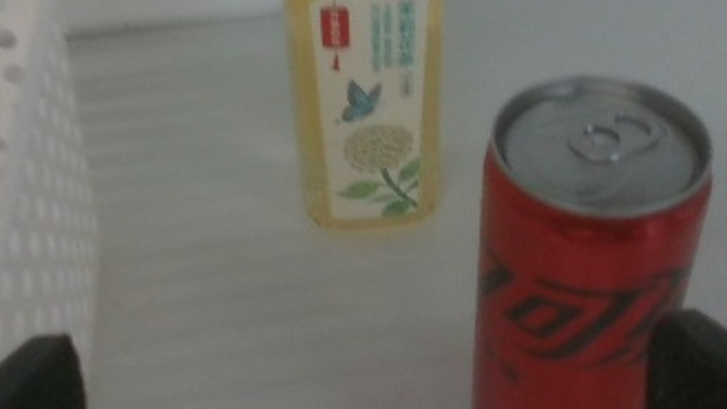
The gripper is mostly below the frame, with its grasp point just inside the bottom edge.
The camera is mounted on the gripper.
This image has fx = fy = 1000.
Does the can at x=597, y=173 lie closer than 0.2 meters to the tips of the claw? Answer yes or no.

Yes

